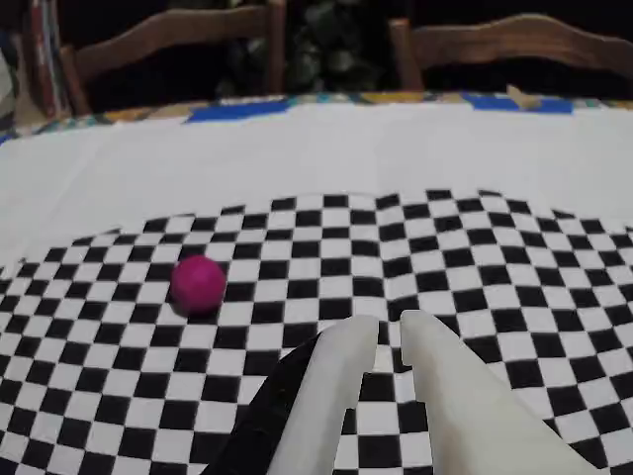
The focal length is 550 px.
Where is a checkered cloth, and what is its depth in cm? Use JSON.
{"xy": [117, 385], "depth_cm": 26.4}
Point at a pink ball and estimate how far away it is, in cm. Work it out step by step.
Position in the image: (199, 281)
Endpoints: (198, 255), (198, 311)
Apparent span = 311 - 255 = 56 px
True span: about 3.3 cm
Distance from the camera = focal length * true span / apparent span = 550 * 3.3 / 56 = 32.4 cm
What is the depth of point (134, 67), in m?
0.837
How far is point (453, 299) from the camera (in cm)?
31.7
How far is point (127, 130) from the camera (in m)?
0.557
